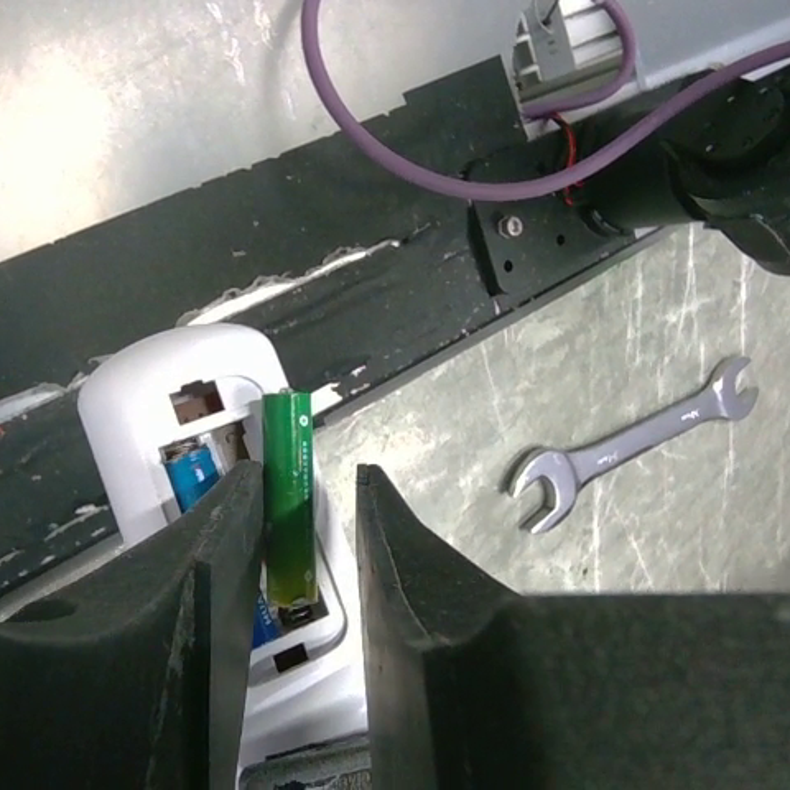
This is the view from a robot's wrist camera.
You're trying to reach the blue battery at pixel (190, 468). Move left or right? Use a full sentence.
With respect to the fingers, the blue battery at pixel (190, 468) is located on the left.
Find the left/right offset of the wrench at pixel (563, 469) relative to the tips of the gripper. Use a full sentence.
In the left-right direction, the wrench at pixel (563, 469) is displaced from the claw by 139 millimeters to the right.
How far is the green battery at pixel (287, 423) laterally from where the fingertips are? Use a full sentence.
In the left-right direction, the green battery at pixel (287, 423) is displaced from the claw by 3 millimeters to the left.
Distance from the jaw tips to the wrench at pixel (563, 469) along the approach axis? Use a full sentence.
Depth-wise, along the approach, the wrench at pixel (563, 469) lies in front of the fingers by 151 millimeters.
